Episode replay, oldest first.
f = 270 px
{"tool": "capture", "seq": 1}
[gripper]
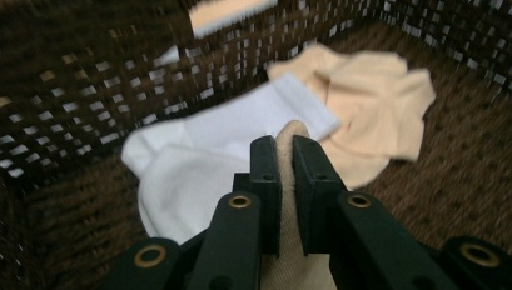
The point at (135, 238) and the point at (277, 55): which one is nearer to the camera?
The point at (135, 238).
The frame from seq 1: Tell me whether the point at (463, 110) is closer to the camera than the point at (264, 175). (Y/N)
N.
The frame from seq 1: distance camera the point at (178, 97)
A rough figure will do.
212 mm.
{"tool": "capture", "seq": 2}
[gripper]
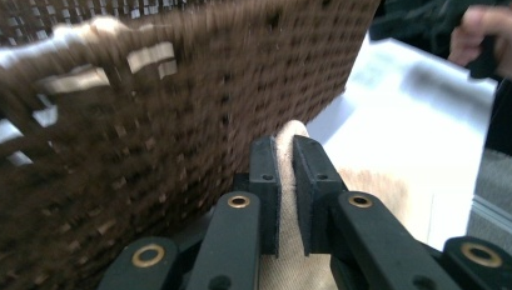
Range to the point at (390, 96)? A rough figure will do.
319 mm.
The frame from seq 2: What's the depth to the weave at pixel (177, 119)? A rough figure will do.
105 mm.
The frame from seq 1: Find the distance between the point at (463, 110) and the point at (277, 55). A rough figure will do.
169 mm.
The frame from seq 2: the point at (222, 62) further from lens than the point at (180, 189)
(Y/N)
N.
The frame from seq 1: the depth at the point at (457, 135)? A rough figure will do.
219 mm.
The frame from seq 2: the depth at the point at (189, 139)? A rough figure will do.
120 mm.
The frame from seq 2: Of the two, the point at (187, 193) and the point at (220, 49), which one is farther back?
The point at (187, 193).
